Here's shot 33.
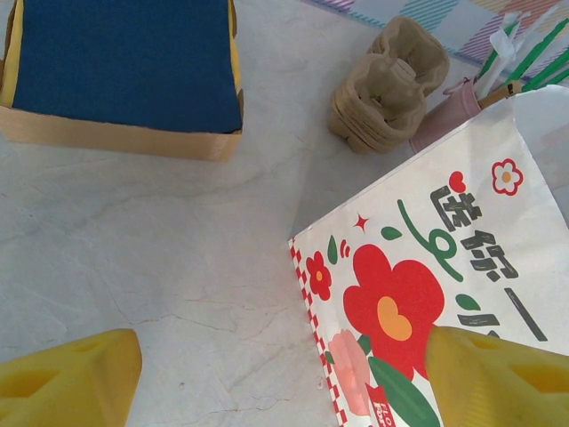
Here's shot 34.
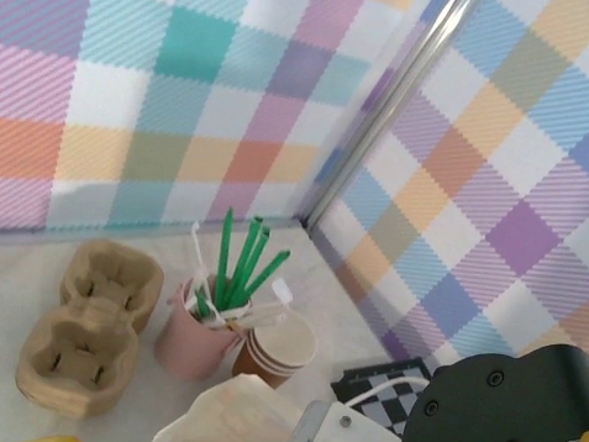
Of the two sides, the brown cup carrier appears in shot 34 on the left.
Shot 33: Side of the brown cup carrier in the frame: right.
